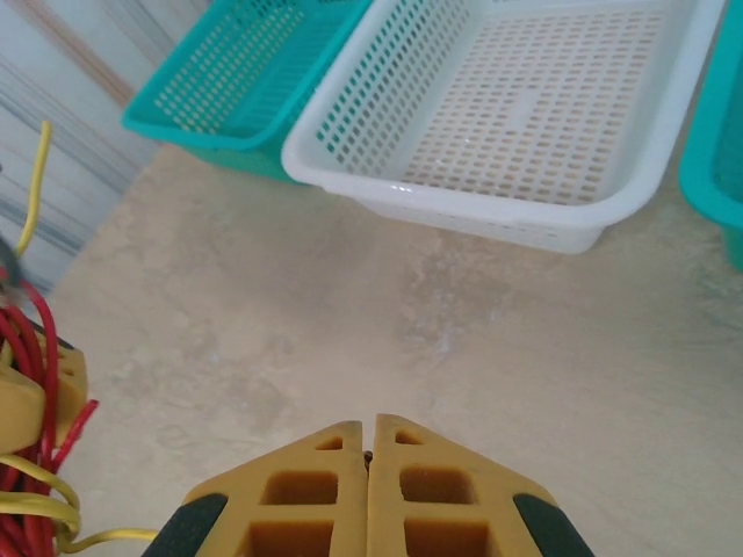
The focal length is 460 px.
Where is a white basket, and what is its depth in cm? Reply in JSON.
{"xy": [514, 121], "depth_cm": 41.3}
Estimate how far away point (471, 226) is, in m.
0.347
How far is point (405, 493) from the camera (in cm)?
7.3
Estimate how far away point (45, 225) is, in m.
0.643
